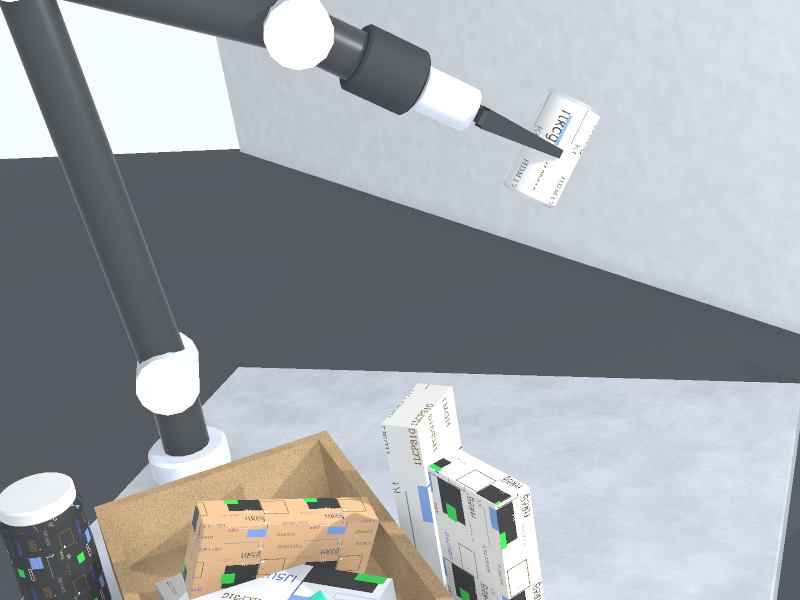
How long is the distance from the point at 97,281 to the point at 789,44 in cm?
272.2

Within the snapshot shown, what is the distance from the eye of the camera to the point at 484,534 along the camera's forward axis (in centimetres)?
107.7

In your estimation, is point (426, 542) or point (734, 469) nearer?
point (426, 542)

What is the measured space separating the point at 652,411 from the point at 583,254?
279.0 cm

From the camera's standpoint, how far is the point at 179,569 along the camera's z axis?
132.1cm

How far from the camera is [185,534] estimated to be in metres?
1.357

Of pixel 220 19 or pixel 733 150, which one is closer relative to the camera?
pixel 220 19

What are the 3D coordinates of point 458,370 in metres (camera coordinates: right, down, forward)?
(0.170, 0.205, 3.677)

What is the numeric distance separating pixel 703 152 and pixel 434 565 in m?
2.621

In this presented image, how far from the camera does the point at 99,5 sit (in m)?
1.271

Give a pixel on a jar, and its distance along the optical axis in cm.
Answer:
[50, 540], 120.1 cm

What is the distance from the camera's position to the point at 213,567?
1.150 meters

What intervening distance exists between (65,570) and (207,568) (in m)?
0.164

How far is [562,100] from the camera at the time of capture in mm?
1393

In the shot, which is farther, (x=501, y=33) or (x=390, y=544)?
(x=501, y=33)

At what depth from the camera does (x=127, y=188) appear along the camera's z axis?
19.199ft

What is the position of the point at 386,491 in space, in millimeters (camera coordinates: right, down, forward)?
(-15, 213, 1403)

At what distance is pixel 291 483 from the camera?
138.5 cm
